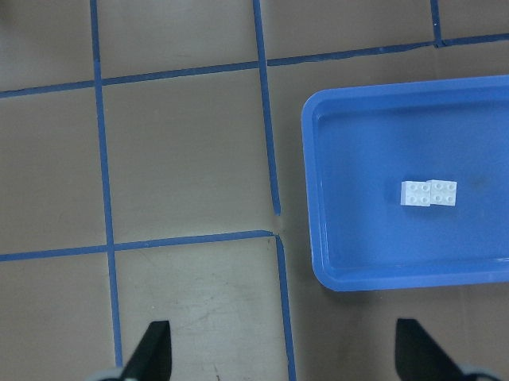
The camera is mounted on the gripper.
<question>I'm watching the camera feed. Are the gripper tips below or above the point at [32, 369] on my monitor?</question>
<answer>Above.</answer>
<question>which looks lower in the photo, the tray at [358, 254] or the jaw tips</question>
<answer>The jaw tips.</answer>
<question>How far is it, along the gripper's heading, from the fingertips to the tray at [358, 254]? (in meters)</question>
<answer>~0.341 m.</answer>
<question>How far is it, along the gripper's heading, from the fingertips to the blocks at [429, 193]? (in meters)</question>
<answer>~0.328 m.</answer>
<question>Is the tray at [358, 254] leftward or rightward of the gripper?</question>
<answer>Right.</answer>
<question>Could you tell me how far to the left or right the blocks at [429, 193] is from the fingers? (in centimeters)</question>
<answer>21.6 cm right.</answer>
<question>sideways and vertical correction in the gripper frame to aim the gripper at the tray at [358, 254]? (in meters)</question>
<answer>0.127 m right and 0.065 m down.</answer>
